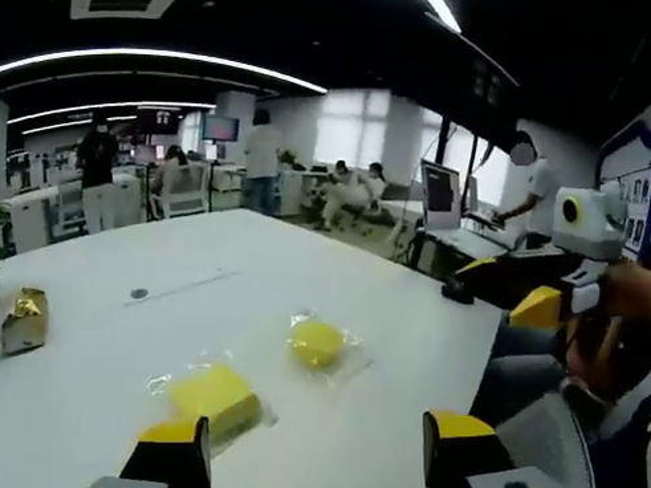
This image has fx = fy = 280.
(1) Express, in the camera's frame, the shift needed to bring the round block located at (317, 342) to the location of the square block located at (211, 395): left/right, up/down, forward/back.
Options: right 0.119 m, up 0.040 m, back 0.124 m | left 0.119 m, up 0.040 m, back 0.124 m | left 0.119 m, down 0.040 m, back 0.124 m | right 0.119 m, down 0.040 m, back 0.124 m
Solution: left 0.119 m, down 0.040 m, back 0.124 m
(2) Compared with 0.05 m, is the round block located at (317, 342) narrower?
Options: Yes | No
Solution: No
